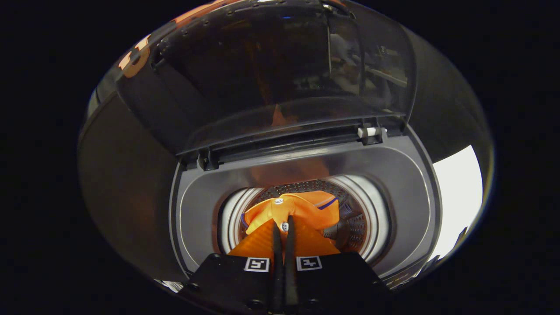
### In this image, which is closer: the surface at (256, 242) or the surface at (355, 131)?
The surface at (256, 242).

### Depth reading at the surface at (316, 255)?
7.4 cm.

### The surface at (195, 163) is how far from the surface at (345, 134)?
22.8 cm.

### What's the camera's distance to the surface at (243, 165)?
16.9 cm.

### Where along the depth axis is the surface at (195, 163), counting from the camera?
19.4 cm.

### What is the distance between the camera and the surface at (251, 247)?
8.5 cm.

